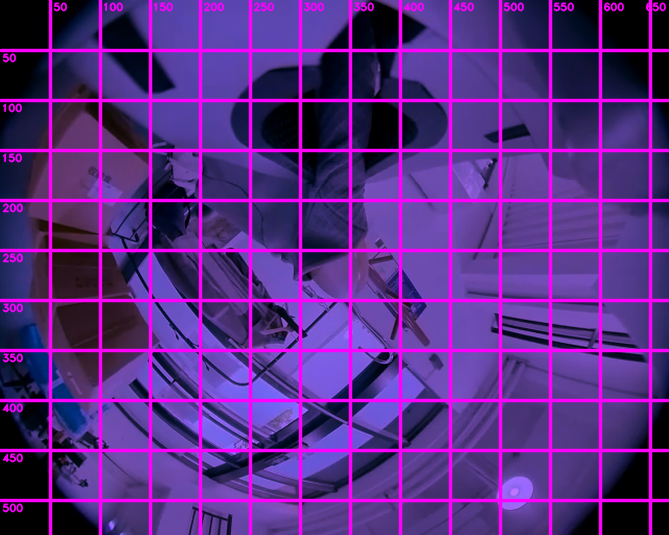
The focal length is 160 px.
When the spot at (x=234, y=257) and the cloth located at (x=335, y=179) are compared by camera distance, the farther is the spot at (x=234, y=257).
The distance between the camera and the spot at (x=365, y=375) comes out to 147.9cm.
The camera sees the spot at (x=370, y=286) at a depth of 109.9cm.
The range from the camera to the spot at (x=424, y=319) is 123.2cm.
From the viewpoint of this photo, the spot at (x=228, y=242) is 114.8cm away.
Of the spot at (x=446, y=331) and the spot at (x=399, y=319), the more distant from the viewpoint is the spot at (x=446, y=331).
